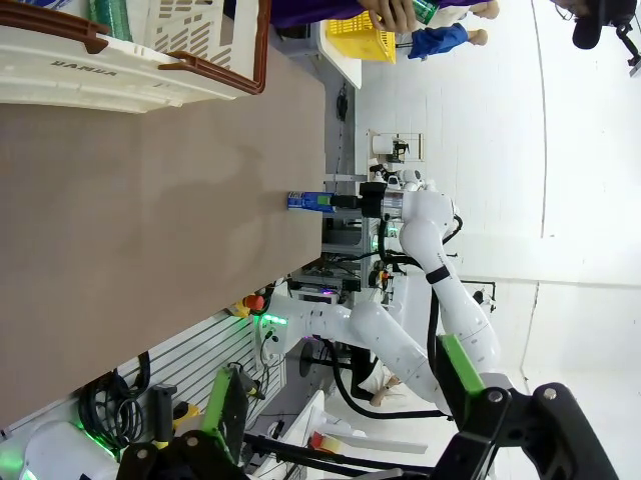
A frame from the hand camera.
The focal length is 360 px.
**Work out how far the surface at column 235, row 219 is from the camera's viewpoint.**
~73.2cm

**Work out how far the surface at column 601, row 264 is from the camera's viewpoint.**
~339.2cm

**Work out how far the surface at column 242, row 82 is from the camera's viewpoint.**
~34.8cm

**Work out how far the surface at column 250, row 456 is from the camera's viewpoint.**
~93.9cm

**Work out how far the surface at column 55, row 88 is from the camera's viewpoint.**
~26.2cm

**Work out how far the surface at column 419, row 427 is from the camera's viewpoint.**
~315.4cm

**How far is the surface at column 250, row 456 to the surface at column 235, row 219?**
~71.1cm

